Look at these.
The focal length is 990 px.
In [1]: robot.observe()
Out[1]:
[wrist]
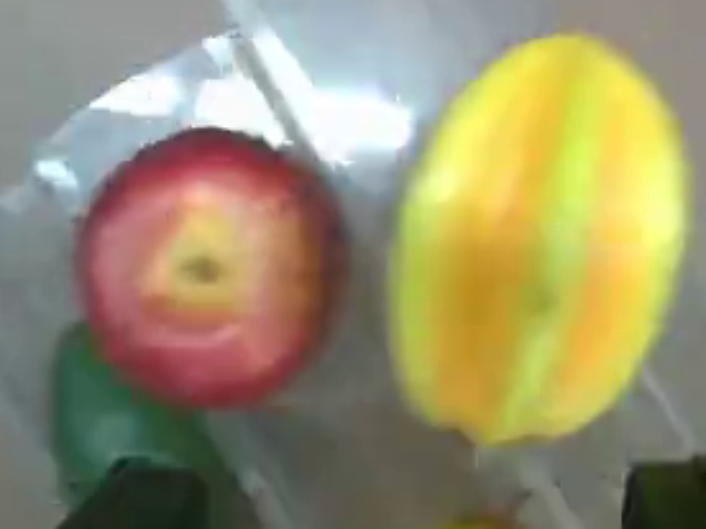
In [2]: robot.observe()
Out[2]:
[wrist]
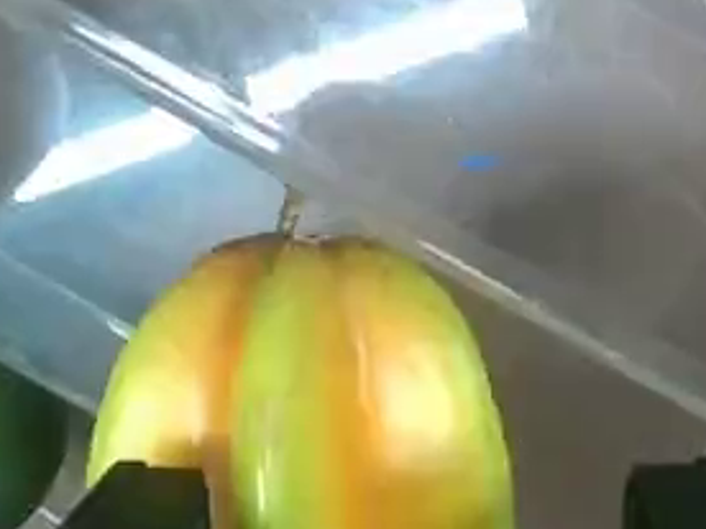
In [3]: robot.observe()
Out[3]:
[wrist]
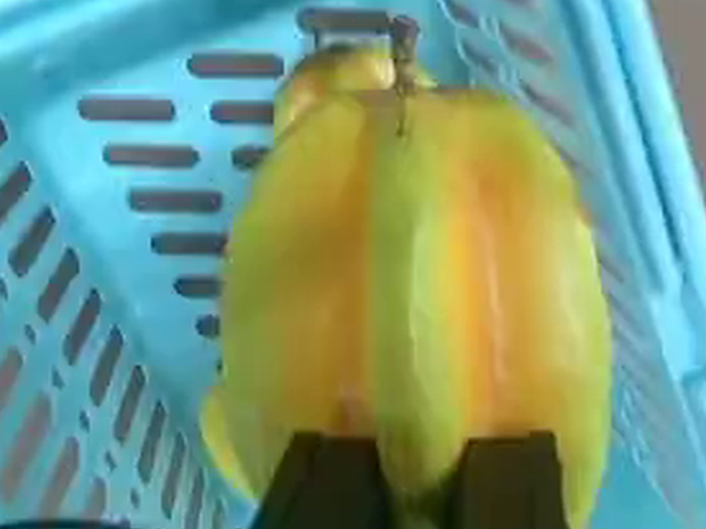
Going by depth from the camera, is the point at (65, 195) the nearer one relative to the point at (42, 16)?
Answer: no
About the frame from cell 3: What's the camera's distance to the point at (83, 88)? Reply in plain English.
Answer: Looks like 40.3 centimeters.
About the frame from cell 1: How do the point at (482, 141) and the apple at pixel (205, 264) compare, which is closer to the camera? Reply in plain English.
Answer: The point at (482, 141), I think.
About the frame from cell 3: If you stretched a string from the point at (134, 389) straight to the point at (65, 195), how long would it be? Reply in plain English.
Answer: Roughly 8.4 centimeters.
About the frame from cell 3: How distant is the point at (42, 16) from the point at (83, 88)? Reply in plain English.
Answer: approx 18.5 centimeters
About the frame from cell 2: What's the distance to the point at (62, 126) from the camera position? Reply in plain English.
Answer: Its depth is about 32.1 centimeters.
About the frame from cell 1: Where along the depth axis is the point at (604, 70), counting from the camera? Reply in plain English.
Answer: 22.8 centimeters.
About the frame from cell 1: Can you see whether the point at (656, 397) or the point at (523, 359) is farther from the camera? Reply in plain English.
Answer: The point at (656, 397) is deeper.
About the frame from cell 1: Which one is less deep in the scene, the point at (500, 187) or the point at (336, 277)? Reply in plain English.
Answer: The point at (500, 187) is closer.
